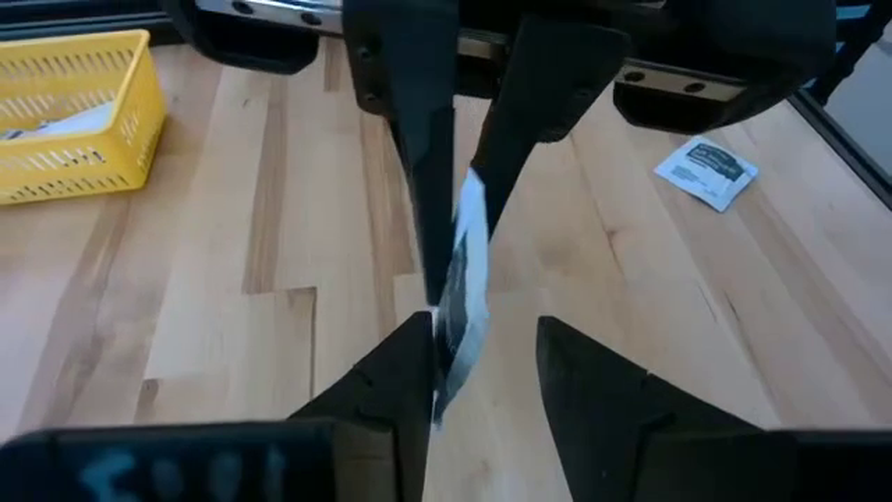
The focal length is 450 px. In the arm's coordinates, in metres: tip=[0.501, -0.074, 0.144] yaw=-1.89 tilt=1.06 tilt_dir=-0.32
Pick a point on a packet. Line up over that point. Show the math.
Packet: pixel (460, 285)
Where the gripper would land: (477, 475)
Error right in the image ≈ -0.008 m
Error up in the image ≈ 0.007 m
Image right, in the arm's axes = (cos(yaw), sin(yaw)) = (cos(-1.89), sin(-1.89)) = (-0.314, -0.949)
Image up, in the arm's axes = (-sin(yaw), cos(yaw)) = (0.949, -0.314)
Move = error right × image right + error up × image up = -0.008 × (-0.314, -0.949) + 0.007 × (0.949, -0.314) = (0.009, 0.005) m
Goal = tip + move = (0.501, -0.074) + (0.009, 0.005) = (0.510, -0.069) m
Length of the move = √(0.009² + 0.005²) = 0.010 m
Lined up before moving (within 0.02 m)? 0.010 < 0.02, so yes
